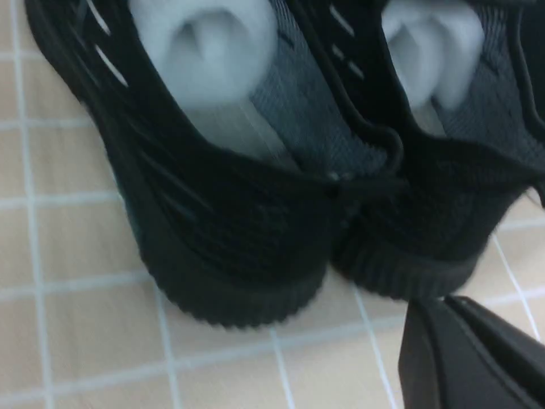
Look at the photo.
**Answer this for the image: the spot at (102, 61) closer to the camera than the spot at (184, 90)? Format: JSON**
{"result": true}

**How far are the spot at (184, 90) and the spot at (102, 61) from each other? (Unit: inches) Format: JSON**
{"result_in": 1.8}

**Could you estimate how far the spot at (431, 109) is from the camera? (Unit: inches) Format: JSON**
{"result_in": 11.5}

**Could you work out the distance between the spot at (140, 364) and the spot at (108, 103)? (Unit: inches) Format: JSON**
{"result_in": 4.2}

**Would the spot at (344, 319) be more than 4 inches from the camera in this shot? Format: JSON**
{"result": true}

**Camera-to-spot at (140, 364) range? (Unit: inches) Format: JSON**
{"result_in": 8.1}

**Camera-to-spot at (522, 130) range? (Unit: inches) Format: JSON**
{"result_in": 9.2}

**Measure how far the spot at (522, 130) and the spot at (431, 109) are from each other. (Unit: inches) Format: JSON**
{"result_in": 2.6}

